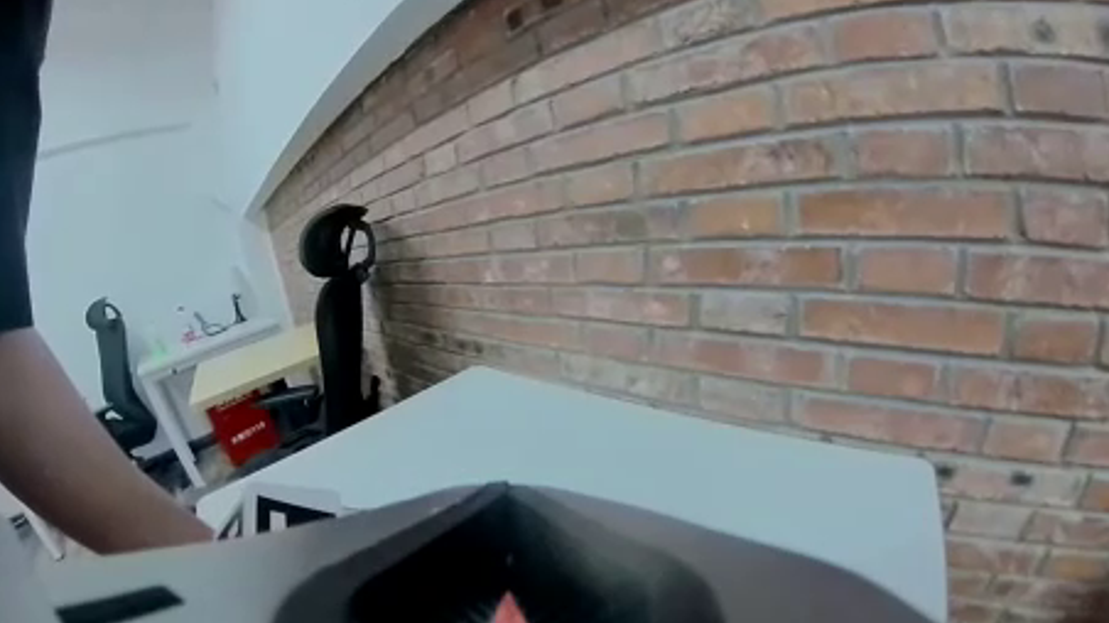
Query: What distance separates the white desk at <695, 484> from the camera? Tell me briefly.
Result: Somewhere near 15 in.
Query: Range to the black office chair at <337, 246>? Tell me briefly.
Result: Close to 31 in.
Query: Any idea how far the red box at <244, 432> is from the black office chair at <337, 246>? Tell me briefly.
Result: Roughly 64 in in a straight line.
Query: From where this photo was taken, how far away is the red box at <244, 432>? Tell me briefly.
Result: Its depth is about 65 in.
